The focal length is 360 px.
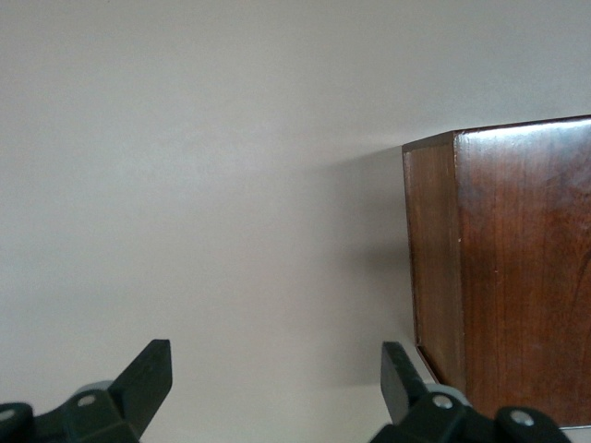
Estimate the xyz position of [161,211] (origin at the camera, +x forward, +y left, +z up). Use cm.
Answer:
(59.8, 23.0, 2.3)

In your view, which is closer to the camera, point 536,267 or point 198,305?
point 536,267

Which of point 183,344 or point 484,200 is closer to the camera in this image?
point 484,200

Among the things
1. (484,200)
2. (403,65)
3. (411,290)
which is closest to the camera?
(484,200)

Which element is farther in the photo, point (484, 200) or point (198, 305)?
point (198, 305)

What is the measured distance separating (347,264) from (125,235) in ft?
1.246

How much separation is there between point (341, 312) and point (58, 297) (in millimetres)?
497

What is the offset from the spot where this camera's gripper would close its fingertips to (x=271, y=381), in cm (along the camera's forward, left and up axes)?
(47.0, 3.8, -21.6)

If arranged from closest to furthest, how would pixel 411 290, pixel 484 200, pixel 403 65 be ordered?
pixel 484 200, pixel 403 65, pixel 411 290

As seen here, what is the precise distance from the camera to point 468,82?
552 mm

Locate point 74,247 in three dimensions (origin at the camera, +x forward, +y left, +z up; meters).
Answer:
(0.612, 0.386, -0.039)

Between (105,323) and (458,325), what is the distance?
0.572 meters

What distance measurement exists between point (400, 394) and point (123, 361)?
650 mm

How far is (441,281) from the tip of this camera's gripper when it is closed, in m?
0.335

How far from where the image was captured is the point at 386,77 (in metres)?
0.555

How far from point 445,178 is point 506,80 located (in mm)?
279

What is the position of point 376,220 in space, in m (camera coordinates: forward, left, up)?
(0.587, -0.128, 0.009)

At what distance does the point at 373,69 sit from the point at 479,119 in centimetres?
18.5

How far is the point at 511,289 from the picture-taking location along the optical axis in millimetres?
380

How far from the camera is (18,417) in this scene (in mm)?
96

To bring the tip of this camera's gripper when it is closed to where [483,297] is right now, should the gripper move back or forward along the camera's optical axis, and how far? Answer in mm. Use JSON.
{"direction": "forward", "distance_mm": 218}

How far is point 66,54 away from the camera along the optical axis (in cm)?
56.7

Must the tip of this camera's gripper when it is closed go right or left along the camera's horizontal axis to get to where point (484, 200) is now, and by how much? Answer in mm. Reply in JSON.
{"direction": "right", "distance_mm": 203}

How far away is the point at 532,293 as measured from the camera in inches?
14.94

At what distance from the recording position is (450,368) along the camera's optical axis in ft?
1.458

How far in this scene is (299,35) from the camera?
21.69 inches

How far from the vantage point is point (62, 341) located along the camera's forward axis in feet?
2.090
